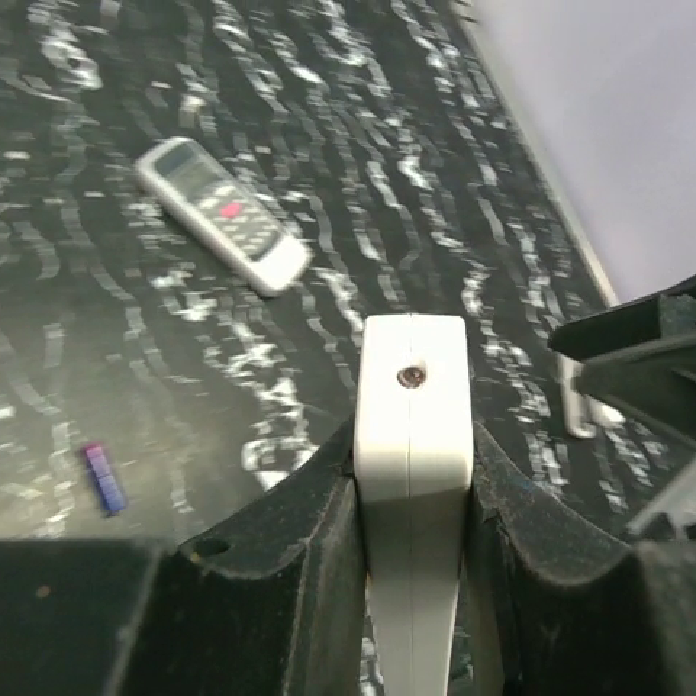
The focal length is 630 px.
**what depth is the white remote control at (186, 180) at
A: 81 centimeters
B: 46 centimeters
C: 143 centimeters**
B

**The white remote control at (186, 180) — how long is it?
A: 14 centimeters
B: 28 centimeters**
A

